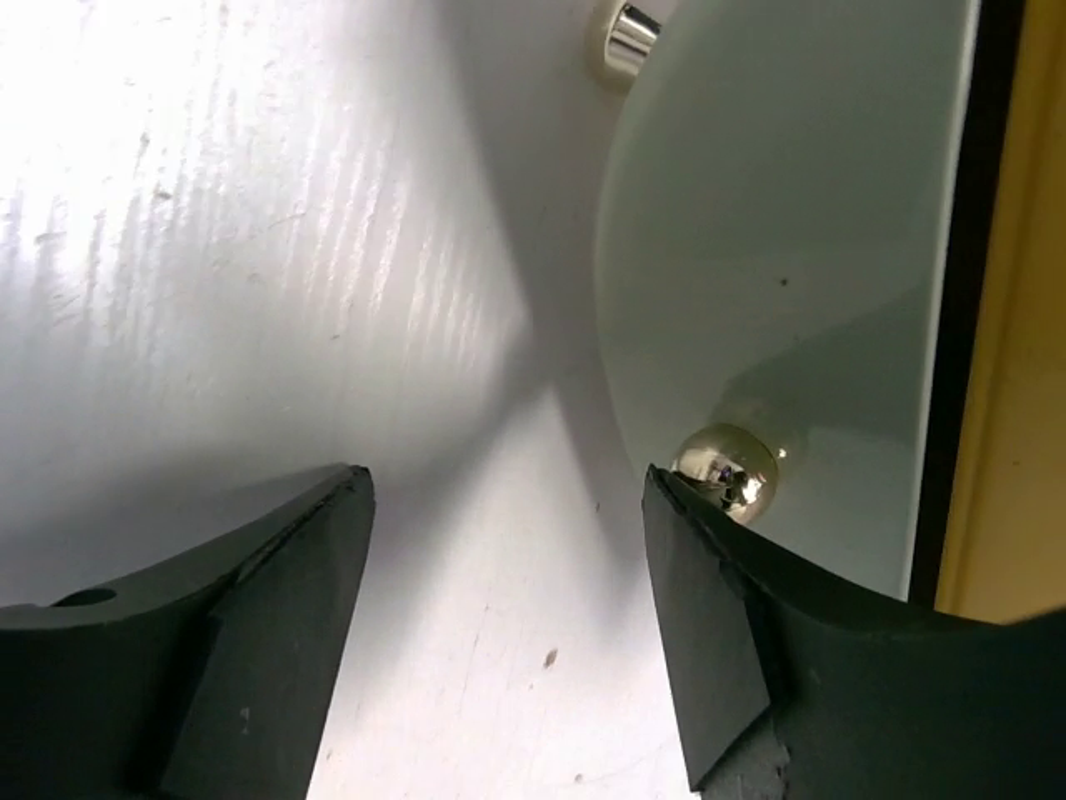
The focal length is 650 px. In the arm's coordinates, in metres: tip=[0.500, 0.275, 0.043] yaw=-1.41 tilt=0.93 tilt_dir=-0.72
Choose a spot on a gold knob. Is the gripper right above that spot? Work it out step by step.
Gold knob: pixel (728, 472)
Where the gripper would land: (445, 454)
Gap right in the image: about 0.018 m
Gap up in the image: about 0.011 m, ignoring height (the point only appears below the landing spot because of the viewpoint)
Image right, in the arm's axes = (cos(yaw), sin(yaw)) = (cos(-1.41), sin(-1.41)) = (0.160, -0.987)
Image up, in the arm's axes = (-sin(yaw), cos(yaw)) = (0.987, 0.160)
Move = gap right * image right + gap up * image up = 0.018 * (0.160, -0.987) + 0.011 * (0.987, 0.160) = (0.014, -0.016) m
Target = tip + move = (0.500, 0.275) + (0.014, -0.016) = (0.514, 0.259) m
Distance to move = sqrt(0.014^2 + (-0.016)^2) = 0.021 m
Lined up (within 0.02 m)? 0.021 >= 0.02, so no
